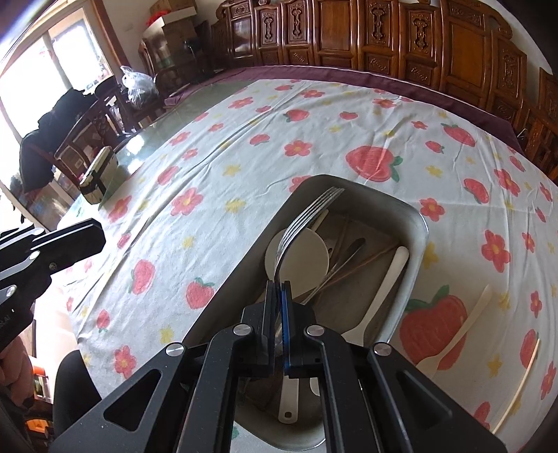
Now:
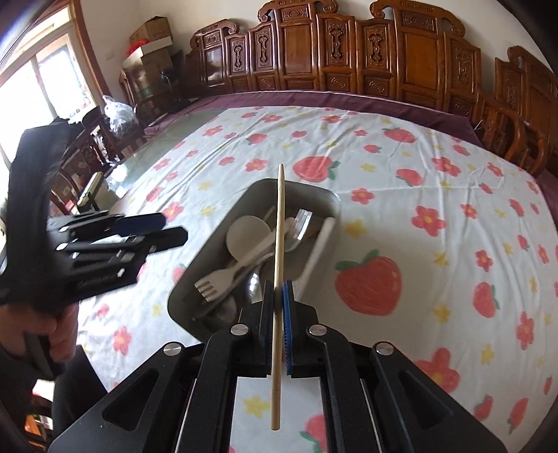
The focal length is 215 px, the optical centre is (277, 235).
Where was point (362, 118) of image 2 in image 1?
[417, 108]
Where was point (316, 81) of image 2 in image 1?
[354, 60]
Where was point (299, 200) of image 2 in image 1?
[362, 210]
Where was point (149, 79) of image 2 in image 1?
[170, 49]
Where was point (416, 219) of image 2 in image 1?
[485, 248]
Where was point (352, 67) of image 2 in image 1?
[394, 49]
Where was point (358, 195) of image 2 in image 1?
[427, 208]
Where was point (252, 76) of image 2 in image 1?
[284, 49]
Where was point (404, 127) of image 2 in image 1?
[462, 125]
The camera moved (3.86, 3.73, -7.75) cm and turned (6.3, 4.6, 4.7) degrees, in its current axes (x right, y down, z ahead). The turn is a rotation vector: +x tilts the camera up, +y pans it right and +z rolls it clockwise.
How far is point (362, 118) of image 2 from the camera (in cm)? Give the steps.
In image 1: (417, 108)
Lens distortion: too large to triangulate
Depth: about 46.7 cm
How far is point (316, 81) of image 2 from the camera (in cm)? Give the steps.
In image 1: (354, 60)
Lens distortion: too large to triangulate
Depth: about 100.1 cm
